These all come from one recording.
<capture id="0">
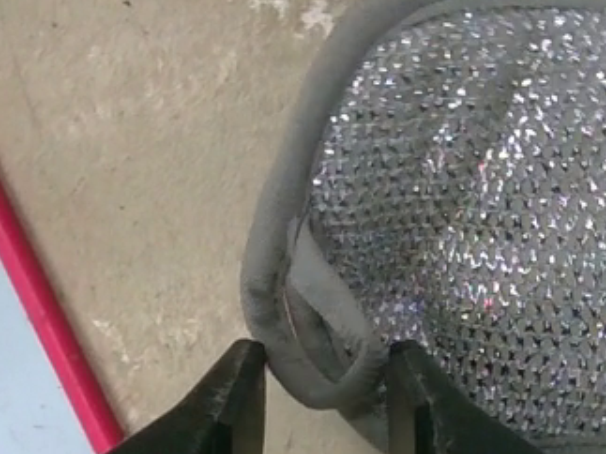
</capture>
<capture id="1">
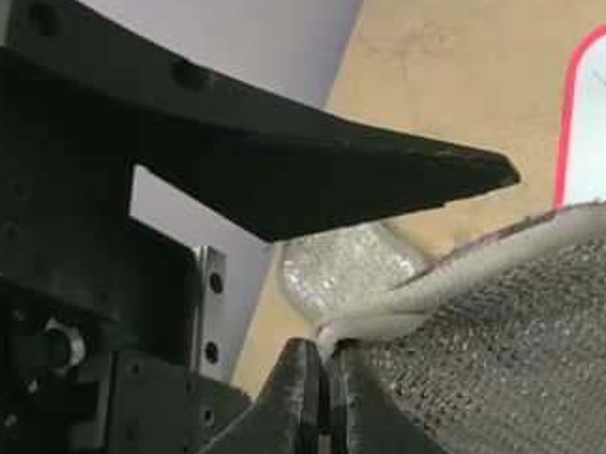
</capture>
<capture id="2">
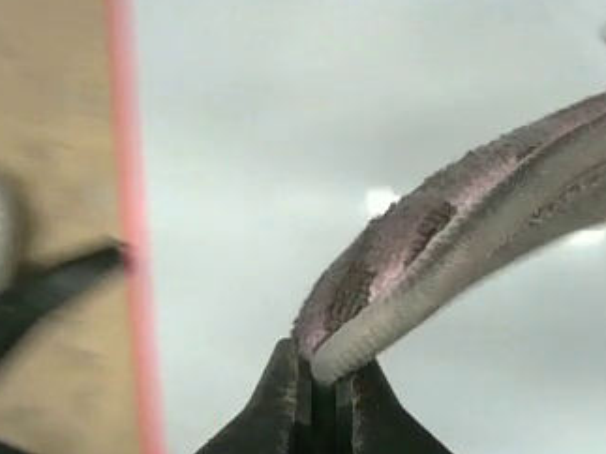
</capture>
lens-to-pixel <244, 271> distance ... 38.2 cm.
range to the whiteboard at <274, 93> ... 37.7 cm.
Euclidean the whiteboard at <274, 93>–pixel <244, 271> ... 8.3 cm.
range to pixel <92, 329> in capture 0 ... 18.6 cm.
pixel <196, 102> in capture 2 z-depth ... 40.1 cm.
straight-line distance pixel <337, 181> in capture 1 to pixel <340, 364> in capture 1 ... 7.2 cm.
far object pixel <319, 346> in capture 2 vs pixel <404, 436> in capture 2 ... Pixel <319, 346> in capture 2.
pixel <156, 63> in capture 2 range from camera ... 41.4 cm.
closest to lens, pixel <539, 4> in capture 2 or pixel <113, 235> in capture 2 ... Pixel <539, 4> in capture 2.
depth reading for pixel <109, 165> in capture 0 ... 18.2 cm.
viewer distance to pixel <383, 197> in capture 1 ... 19.8 cm.
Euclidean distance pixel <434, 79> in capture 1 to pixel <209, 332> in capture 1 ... 37.8 cm.
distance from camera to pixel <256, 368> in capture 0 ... 13.0 cm.
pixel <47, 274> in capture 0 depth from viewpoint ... 19.0 cm.
